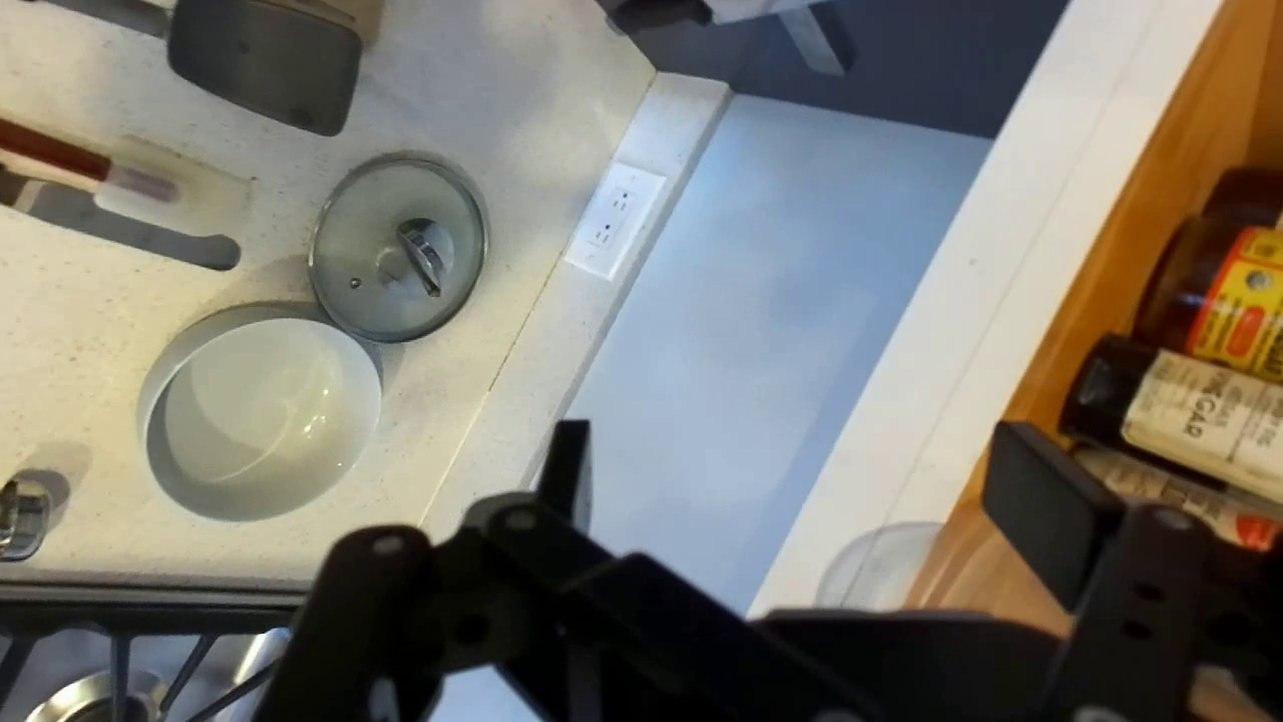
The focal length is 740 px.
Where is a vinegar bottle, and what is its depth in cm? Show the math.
Location: (1192, 411)
Edges: (1167, 469), (1205, 361)
Size in the image = √((1205 - 1167)² + (469 - 361)²) = 114 px
Physical size ≈ 4.8 cm
Depth = focal length × physical size / size in the image = 740 × 4.8 / 114 = 31.2 cm
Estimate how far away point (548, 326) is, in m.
0.806
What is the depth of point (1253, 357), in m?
0.335
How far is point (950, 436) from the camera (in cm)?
26.7
